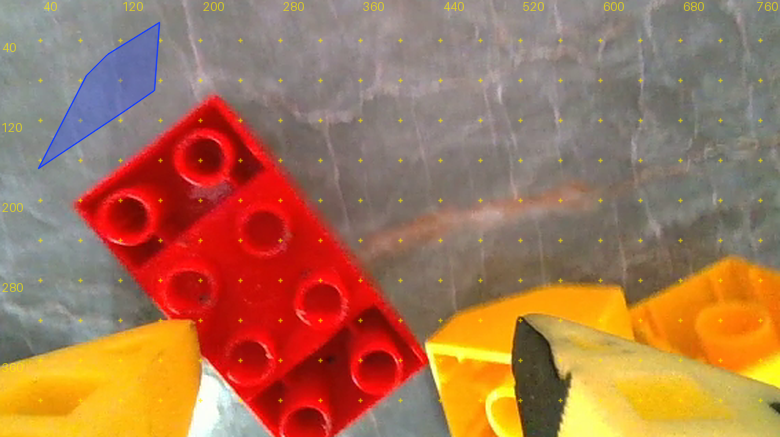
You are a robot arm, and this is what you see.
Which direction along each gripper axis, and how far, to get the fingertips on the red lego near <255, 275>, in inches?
Should be 0.7 inches to the left, 0.4 inches up and 0.2 inches forward.
